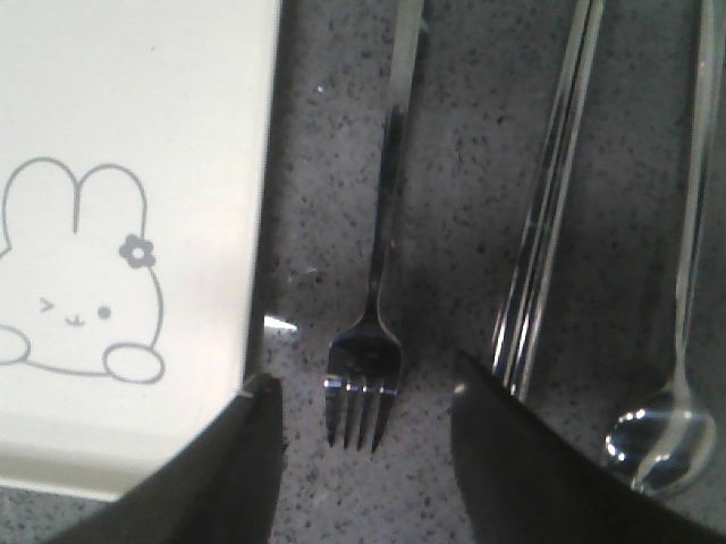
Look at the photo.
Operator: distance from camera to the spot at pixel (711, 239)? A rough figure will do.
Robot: The depth is 19 cm.
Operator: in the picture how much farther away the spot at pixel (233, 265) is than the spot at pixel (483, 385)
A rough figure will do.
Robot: The spot at pixel (233, 265) sits 8 cm further back.
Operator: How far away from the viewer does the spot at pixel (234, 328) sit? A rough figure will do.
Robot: Depth: 19 cm.
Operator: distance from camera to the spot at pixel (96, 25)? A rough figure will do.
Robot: Looks like 18 cm.
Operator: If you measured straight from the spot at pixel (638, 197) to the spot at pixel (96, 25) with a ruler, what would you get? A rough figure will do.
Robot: Roughly 18 cm in a straight line.
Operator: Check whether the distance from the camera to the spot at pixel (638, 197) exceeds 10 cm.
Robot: Yes
